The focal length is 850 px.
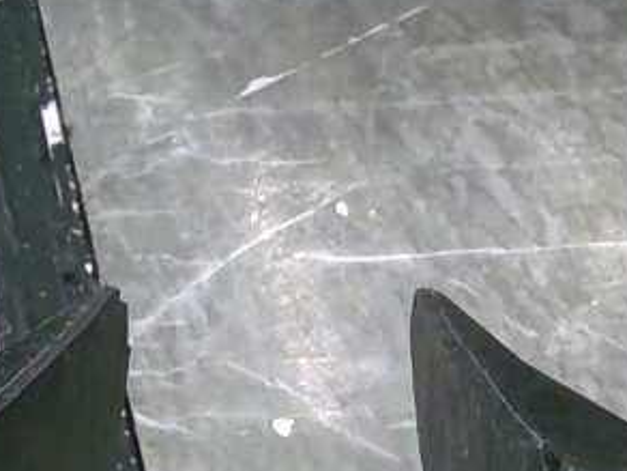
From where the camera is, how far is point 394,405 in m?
0.378

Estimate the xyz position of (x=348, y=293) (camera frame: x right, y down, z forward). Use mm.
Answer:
(17, 27, 399)

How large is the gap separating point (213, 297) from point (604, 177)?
0.193 meters

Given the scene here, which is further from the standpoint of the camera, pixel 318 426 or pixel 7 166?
pixel 7 166

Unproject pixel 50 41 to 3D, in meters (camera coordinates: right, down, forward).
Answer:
(-0.160, -0.117, 0.505)

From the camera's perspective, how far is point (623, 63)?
39.1cm

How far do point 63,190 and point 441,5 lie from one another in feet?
0.747

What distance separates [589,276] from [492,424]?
294mm

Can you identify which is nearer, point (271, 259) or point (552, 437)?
point (552, 437)

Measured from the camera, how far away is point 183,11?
47.9cm

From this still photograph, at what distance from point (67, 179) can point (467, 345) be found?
15.41 inches

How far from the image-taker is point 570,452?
0.079m

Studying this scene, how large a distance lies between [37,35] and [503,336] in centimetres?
33.1

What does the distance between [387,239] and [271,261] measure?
0.192 ft

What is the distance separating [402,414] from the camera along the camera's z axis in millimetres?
375

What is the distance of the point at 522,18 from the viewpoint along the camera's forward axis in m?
0.413

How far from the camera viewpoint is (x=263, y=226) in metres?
0.424

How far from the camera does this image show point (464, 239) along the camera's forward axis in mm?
390

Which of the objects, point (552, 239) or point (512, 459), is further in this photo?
point (552, 239)

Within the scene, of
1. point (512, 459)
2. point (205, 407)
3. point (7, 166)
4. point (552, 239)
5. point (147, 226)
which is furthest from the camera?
point (7, 166)

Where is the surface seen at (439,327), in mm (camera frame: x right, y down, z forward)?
(18, 14, 125)

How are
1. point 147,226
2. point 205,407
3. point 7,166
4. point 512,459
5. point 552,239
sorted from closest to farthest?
point 512,459 < point 552,239 < point 205,407 < point 147,226 < point 7,166

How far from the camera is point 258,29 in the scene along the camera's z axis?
1.508ft
